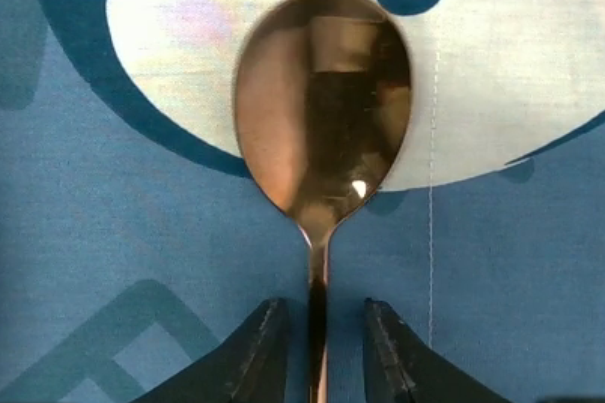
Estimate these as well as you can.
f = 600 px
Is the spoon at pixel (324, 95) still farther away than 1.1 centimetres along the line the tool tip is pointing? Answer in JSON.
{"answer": true}
